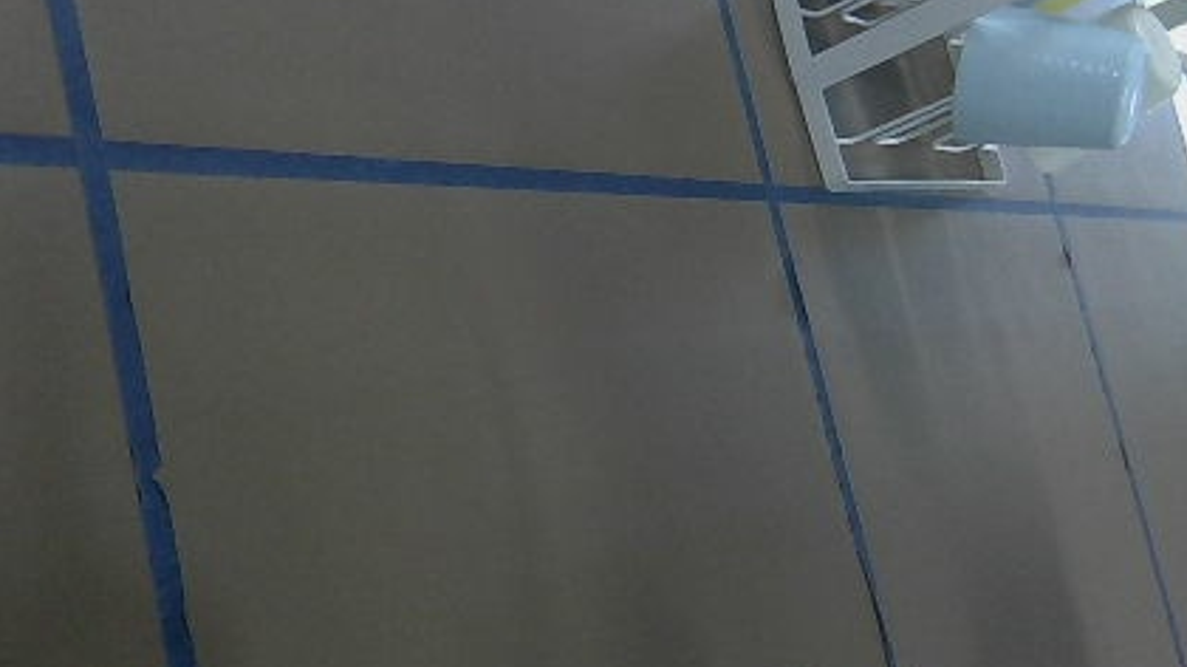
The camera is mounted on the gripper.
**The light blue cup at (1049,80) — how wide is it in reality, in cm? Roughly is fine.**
Somewhere near 7 centimetres.

